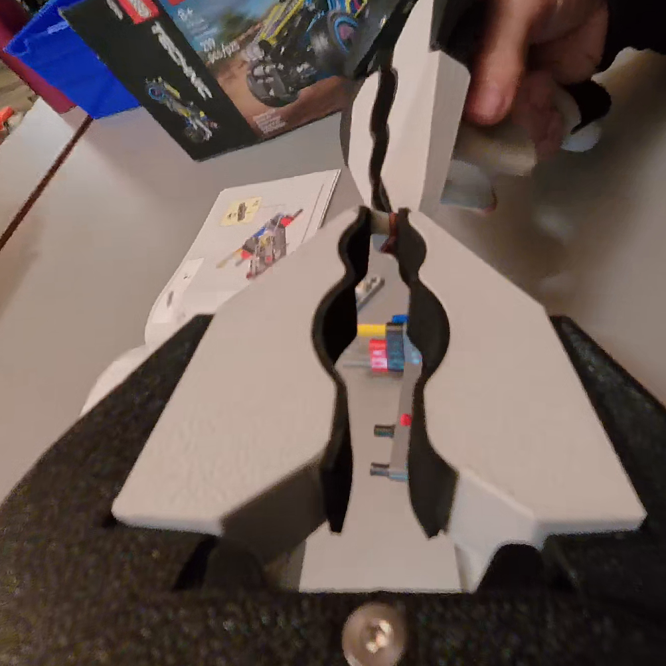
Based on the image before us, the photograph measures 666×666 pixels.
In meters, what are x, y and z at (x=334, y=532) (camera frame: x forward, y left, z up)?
(0.227, -0.002, -0.078)

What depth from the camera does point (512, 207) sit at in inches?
10.78

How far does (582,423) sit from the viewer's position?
7.6 cm

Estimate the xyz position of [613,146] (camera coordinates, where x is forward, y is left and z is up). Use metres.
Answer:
(0.263, -0.150, 0.101)

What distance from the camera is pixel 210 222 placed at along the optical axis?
1.285 feet

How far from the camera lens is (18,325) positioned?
435mm

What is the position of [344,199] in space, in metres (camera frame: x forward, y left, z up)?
(0.339, -0.009, 0.089)

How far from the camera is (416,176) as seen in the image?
0.504ft

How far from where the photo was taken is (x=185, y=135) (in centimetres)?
42.5

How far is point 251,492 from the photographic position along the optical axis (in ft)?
0.232

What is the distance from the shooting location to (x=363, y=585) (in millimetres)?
217

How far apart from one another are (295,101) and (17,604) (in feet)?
1.259

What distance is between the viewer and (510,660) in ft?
0.168
